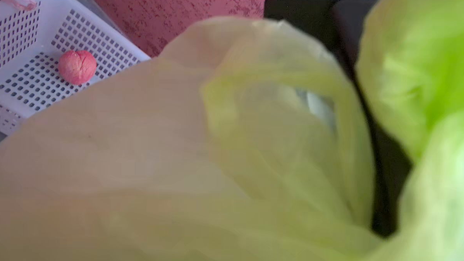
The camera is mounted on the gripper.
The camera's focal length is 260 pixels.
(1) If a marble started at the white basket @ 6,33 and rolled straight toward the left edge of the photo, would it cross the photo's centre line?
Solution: no
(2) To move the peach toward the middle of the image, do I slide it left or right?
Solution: right
